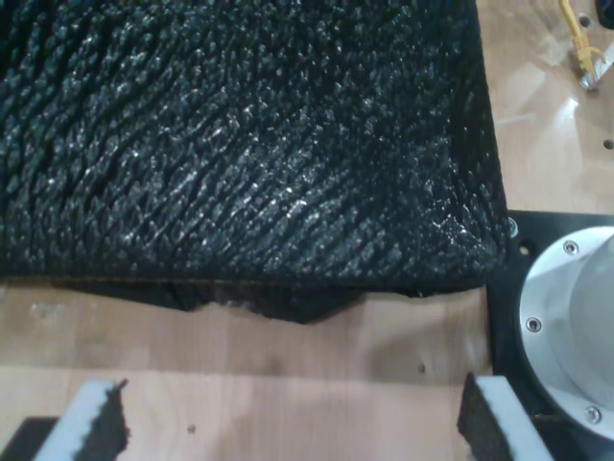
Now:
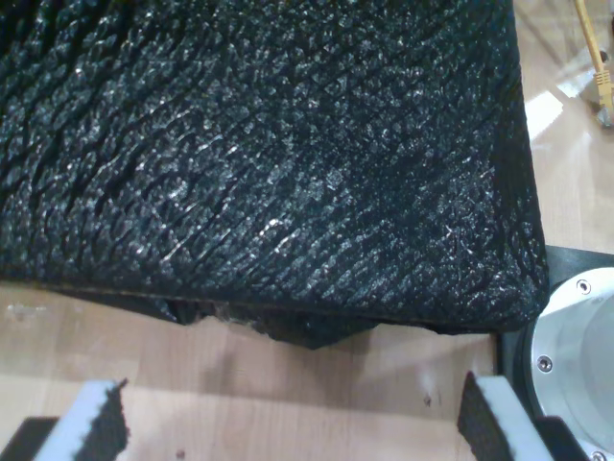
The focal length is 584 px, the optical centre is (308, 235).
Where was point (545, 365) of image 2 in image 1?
[534, 326]
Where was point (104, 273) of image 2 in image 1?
[96, 262]
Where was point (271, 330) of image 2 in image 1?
[263, 310]
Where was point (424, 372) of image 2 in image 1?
[417, 341]
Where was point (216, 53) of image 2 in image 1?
[186, 59]
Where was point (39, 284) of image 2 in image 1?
[44, 278]
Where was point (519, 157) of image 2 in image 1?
[478, 125]
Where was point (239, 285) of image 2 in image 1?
[215, 264]
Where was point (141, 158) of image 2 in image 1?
[122, 159]
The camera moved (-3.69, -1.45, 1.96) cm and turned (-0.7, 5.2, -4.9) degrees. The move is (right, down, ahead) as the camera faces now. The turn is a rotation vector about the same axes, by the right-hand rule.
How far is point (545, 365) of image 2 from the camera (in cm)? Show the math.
Same point in image 1: (534, 326)
Lens distortion: small
Without the rotation = (534, 326) rotated by (0.7, -5.2, 4.9) degrees = (467, 332)
Disparity in x = 467 - 545 = -78 px
Pixels from centre = 467 - 308 = 159 px
Depth = (focal length · move right - pixels from centre · move ahead) / disparity = (584 · (-3.69) - 159 · 1.96) / (-78) = (-2154.96 - 311.64) / (-78) = -2466.6 / (-78) = 31.6 cm
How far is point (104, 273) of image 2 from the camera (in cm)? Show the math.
Same point in image 1: (96, 262)
Lens distortion: small
Without the rotation = (96, 262) rotated by (0.7, -5.2, 4.9) degrees = (33, 235)
Disparity in x = 33 - 104 = -71 px
Pixels from centre = 33 - 308 = -275 px
Depth = (focal length · move right - pixels from centre · move ahead) / disparity = (584 · (-3.69) - (-275) · 1.96) / (-71) = (-2154.96 - (-539)) / (-71) = -1615.96 / (-71) = 22.8 cm
